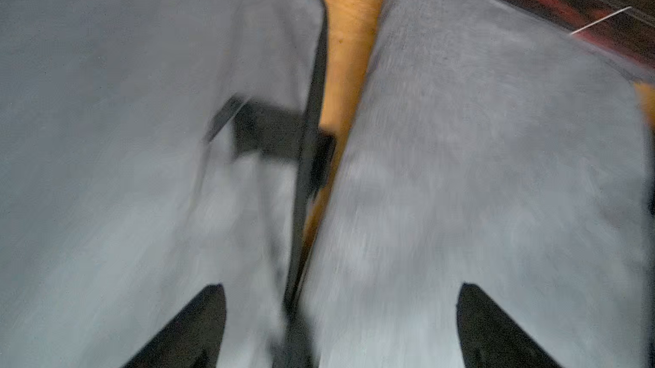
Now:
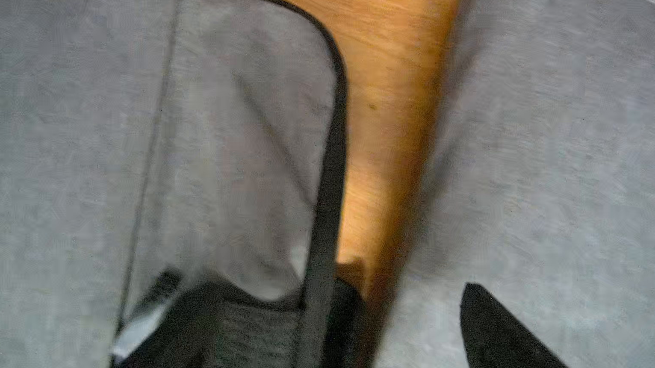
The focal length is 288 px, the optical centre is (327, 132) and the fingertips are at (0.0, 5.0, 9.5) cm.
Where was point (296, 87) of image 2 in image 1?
[303, 13]
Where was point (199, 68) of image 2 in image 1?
out of view
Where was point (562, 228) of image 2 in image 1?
[435, 91]
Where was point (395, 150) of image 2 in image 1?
[352, 65]
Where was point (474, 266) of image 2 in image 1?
[389, 105]
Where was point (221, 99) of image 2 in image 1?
[266, 14]
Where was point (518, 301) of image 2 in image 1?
[413, 123]
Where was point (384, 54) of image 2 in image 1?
[346, 14]
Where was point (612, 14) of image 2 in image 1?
out of view
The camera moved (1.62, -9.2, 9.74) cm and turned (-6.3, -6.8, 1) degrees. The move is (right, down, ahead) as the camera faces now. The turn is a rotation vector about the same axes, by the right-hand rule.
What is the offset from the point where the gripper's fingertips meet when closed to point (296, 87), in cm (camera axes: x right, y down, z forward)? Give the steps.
Match in image 1: (303, 13)
Lens distortion: small, but non-square pixels can throw off triangulation
Estimated depth ≈ 12.2 cm
Right of the camera = (x - centre x) × depth / focal length = (296 - 327) × 12.2 / 288 = -1.3 cm
Down from the camera = (y - centre y) × depth / focal length = (87 - 132) × 12.2 / 288 = -1.9 cm
Offset = (right, down, depth) - fingertips = (-1.3, -1.9, 12.2) - (0.0, 5.0, 9.5) = (-1.3, -6.9, 2.7) cm
Would closing now pinch that exact spot? no
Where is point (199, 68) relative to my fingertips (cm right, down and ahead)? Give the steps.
Match in image 1: out of view, so can't triangulate
Estimated depth ≈ 11.5 cm
Right of the camera ≈ -5.1 cm
Down from the camera ≈ -2.4 cm
Offset = (right, down, depth) - fingertips = (-5.1, -2.4, 11.5) - (0.0, 5.0, 9.5) = (-5.1, -7.4, 2.0) cm
Would closing now pinch that exact spot? no
